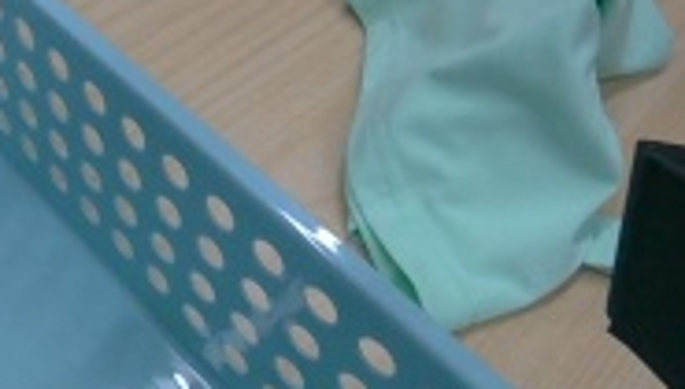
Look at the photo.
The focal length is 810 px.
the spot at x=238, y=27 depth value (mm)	322
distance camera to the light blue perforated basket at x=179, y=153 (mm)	180
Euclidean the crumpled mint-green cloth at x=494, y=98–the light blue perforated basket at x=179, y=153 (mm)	123
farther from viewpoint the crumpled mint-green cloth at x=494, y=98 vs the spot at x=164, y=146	crumpled mint-green cloth at x=494, y=98
